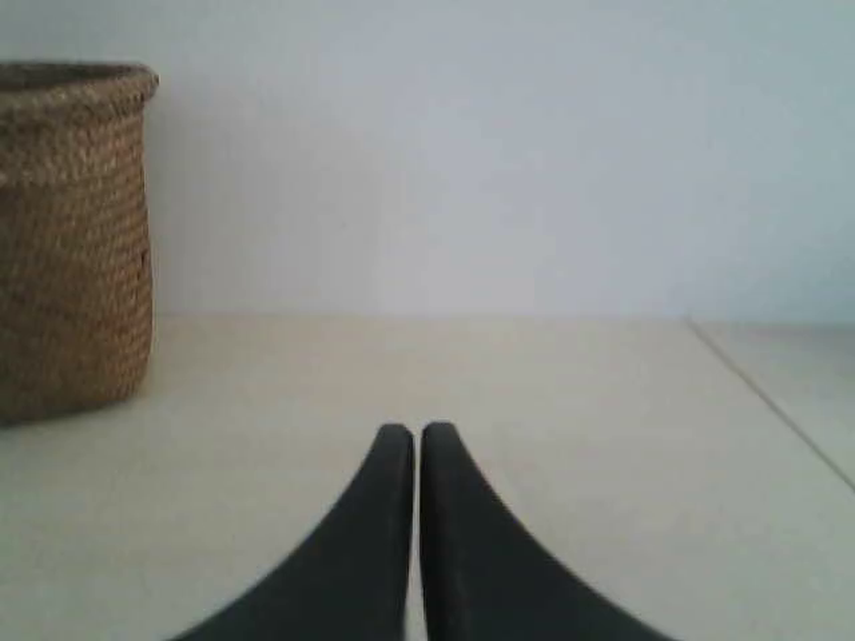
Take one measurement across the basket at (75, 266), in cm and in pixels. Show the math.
Physical size ~ 28.9 cm
Edge pixels: (78, 64), (78, 410)
Size in the image = 410 - 64 = 346 px
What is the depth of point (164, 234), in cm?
64.1
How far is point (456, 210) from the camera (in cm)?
65.0
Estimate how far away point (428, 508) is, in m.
0.092
